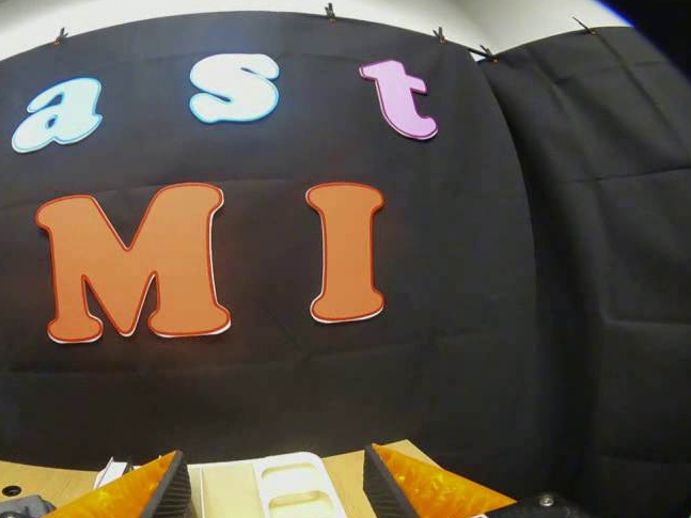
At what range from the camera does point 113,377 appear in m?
0.51

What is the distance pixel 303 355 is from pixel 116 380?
0.38 meters

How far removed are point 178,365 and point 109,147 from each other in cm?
51.1

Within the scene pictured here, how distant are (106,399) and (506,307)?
0.97 metres

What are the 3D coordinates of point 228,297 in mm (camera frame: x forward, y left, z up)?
(590, 211, -77)

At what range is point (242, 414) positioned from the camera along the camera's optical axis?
0.60m

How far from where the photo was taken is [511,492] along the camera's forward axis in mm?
783

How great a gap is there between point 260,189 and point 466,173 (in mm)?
523

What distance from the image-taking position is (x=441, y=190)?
2.584 feet

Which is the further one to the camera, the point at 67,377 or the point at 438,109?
the point at 438,109

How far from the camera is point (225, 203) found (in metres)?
0.59

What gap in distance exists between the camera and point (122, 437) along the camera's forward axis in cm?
51.3

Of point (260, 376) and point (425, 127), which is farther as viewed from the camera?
point (425, 127)

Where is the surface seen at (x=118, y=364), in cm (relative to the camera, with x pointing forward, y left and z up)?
(51.4, 42.4, -22.0)

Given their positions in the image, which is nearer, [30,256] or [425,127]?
[30,256]

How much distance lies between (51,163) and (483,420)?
1.24 m

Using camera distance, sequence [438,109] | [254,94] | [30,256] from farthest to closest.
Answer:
[438,109] → [254,94] → [30,256]

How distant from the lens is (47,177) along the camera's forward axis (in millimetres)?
469

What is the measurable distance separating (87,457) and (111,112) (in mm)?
876

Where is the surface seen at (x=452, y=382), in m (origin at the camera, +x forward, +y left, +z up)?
(0.758, -0.275, -0.322)

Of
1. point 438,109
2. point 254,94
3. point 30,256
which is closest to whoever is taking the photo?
point 30,256

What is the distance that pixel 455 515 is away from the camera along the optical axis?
71 mm

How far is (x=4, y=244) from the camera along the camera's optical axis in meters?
0.43
